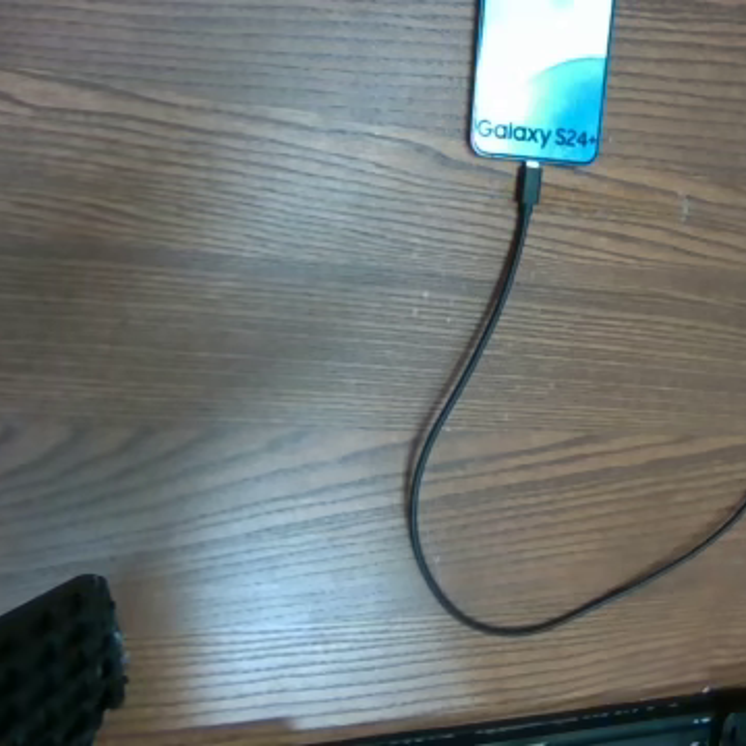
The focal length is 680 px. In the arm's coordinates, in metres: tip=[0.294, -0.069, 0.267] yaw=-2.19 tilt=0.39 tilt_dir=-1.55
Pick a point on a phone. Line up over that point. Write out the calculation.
Phone: pixel (546, 38)
Going straight down, the gripper lands at: (274, 324)
Offset right in the image ≈ 0.144 m
Offset up in the image ≈ 0.148 m
Image right, in the arm's axes = (cos(yaw), sin(yaw)) = (cos(-2.19), sin(-2.19)) = (-0.580, -0.814)
Image up, in the arm's axes = (-sin(yaw), cos(yaw)) = (0.814, -0.580)
Move = offset right × image right + offset up × image up = 0.144 × (-0.580, -0.814) + 0.148 × (0.814, -0.580) = (0.037, -0.203) m
New position = tip + move = (0.294, -0.069) + (0.037, -0.203) = (0.331, -0.272) m
Distance to move = √(0.037² + (-0.203)²) = 0.206 m
Already lined up (within 0.02 m)? 0.206 ≥ 0.02, so no
